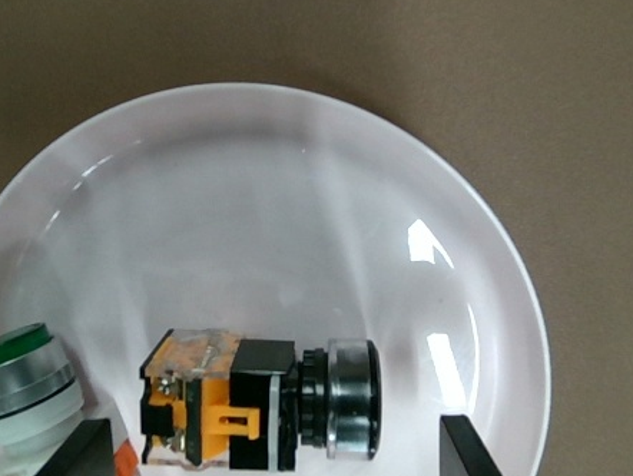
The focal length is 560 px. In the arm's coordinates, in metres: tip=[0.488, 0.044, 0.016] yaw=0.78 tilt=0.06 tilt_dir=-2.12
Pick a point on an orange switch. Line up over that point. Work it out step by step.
Orange switch: at (259, 402)
Where the gripper would land: (276, 426)
Offset right in the picture ≈ -0.002 m
Offset up in the picture ≈ 0.013 m
Picture right, in the arm's axes = (cos(yaw), sin(yaw)) = (cos(0.78), sin(0.78)) = (0.711, 0.703)
Picture up, in the arm's axes = (-sin(yaw), cos(yaw)) = (-0.703, 0.711)
Move = offset right · picture right + offset up · picture up = -0.002 · (0.711, 0.703) + 0.013 · (-0.703, 0.711) = (-0.011, 0.008) m
Target = tip + move = (0.488, 0.044) + (-0.011, 0.008) = (0.477, 0.052) m
Length of the move = √((-0.011)² + 0.008²) = 0.014 m
Lined up before the move (within 0.02 m)? 0.014 < 0.02, so yes
